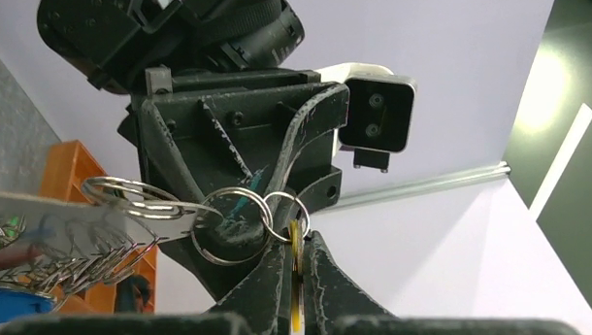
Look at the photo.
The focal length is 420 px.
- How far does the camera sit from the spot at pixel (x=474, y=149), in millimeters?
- around 1010 millimeters
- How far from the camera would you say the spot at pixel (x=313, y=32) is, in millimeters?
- around 746 millimeters
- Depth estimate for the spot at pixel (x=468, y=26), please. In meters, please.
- around 0.776 meters
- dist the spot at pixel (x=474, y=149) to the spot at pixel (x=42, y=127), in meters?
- around 0.904 meters
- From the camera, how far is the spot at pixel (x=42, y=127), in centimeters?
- around 69.4 centimeters
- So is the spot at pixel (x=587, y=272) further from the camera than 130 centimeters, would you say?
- yes
